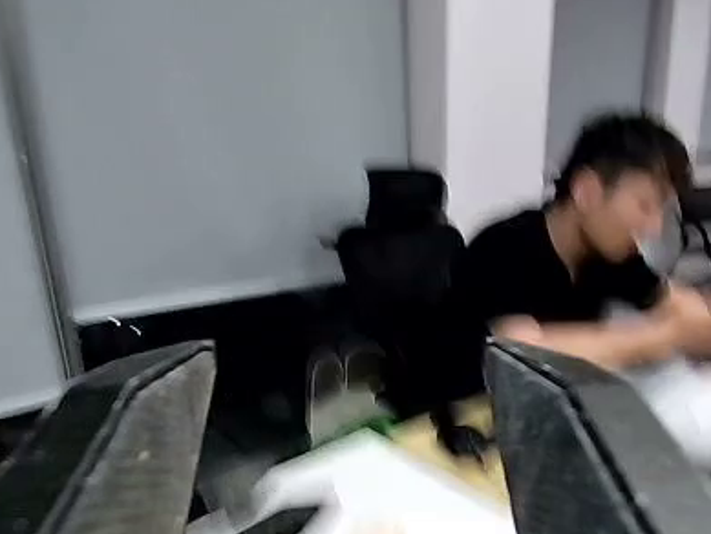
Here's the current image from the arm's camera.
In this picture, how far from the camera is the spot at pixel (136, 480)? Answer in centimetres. Approx. 7 centimetres
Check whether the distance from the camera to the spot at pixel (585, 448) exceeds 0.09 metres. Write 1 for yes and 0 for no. 0
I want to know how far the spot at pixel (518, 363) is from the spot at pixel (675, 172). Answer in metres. Approx. 1.00 metres
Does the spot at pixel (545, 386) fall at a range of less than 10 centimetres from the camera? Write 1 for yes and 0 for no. 1
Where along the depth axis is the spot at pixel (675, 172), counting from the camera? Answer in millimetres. Approx. 939 millimetres
